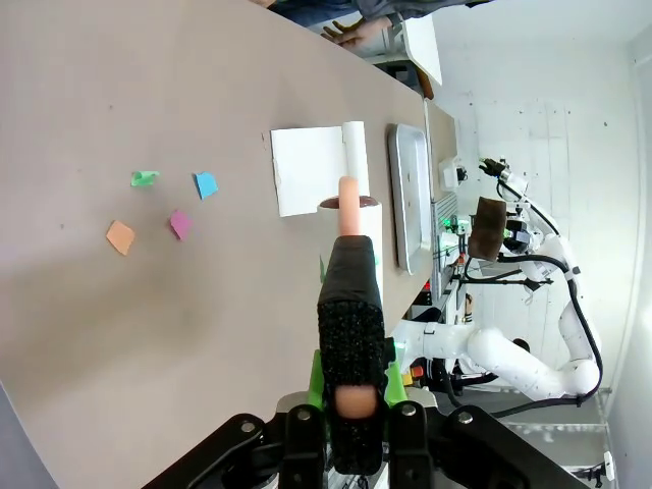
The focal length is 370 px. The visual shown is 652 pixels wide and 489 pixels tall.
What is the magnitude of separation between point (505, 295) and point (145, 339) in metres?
4.062

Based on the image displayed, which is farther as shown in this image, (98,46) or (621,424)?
(621,424)

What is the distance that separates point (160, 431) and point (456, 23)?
4.315 meters

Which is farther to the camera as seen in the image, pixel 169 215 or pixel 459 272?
pixel 459 272

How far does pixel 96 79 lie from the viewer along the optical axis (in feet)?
0.705

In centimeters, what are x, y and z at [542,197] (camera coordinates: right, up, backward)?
(221.3, 54.6, -333.4)

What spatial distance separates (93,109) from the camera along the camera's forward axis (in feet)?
0.713

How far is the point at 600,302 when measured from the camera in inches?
125.39

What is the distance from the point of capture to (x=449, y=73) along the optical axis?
350.0 cm

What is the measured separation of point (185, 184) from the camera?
12.00 inches

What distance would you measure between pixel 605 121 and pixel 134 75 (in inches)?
164.27

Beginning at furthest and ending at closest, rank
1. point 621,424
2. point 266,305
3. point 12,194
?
1. point 621,424
2. point 266,305
3. point 12,194

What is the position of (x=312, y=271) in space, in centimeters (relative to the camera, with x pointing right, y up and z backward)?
(-2.0, -2.9, -50.3)

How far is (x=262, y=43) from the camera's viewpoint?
38.8cm

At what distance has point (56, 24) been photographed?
17.4 cm

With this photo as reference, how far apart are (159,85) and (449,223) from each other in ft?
8.138

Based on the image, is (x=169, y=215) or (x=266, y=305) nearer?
(x=169, y=215)

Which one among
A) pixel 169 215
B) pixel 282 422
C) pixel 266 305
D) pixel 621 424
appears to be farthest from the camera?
pixel 621 424

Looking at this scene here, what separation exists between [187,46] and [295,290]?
313mm

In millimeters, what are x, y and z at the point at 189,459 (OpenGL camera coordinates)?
(-38, -58, -87)

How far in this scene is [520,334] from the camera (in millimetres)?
3706

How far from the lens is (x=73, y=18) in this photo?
185mm

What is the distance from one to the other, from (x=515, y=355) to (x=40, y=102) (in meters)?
1.133
